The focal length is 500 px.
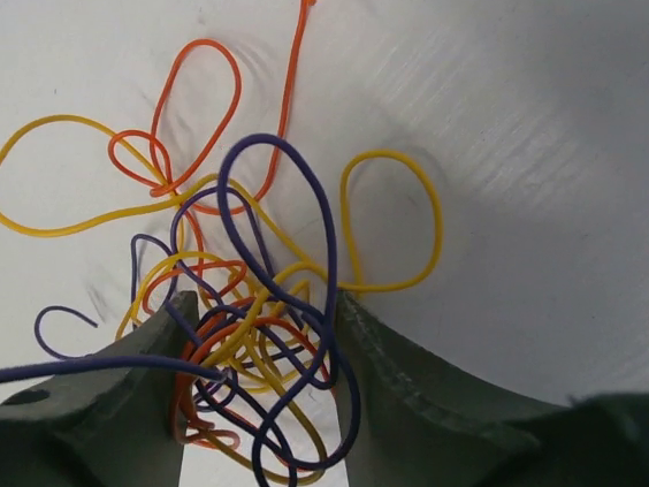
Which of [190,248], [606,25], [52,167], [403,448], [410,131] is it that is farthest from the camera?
[52,167]

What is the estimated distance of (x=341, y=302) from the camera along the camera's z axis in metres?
0.135

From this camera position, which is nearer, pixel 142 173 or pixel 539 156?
pixel 539 156

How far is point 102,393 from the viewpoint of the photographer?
0.070 metres

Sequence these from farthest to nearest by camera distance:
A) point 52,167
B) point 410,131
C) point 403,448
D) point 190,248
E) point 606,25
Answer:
point 52,167
point 190,248
point 410,131
point 606,25
point 403,448

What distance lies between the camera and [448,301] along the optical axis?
0.141 m

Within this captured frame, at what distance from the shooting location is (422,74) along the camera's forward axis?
0.440 ft

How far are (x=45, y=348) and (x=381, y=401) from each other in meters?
0.206

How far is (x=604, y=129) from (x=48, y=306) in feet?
0.755

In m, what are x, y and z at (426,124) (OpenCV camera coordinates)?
(0.027, -0.032, 0.136)

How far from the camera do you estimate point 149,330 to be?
10.4cm

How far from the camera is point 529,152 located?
126mm

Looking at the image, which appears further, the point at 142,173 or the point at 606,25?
the point at 142,173

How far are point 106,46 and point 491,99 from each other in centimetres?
14.2

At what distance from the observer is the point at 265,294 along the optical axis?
0.140 m

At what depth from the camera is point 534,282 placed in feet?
0.430

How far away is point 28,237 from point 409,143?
0.188 meters

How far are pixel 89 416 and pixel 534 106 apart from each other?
116 mm

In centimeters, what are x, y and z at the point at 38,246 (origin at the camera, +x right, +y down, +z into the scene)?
(-13.6, 0.2, 22.1)

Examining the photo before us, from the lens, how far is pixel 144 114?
0.587ft

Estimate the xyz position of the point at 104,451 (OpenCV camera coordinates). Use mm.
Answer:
(-29, 28, 63)

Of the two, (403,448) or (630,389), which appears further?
(630,389)

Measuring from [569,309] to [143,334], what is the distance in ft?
0.333
